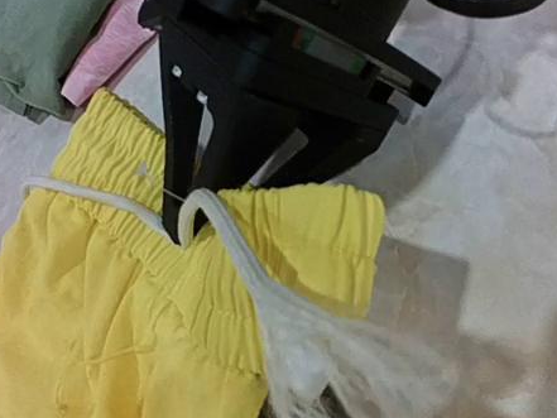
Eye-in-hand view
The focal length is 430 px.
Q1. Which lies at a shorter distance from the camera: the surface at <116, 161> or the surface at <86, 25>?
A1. surface at <116, 161>

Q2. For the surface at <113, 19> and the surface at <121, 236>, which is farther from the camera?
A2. surface at <113, 19>

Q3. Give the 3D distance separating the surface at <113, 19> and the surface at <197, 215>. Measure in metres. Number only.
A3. 0.217

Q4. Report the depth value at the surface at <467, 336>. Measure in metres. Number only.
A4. 0.141

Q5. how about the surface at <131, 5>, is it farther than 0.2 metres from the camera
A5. Yep

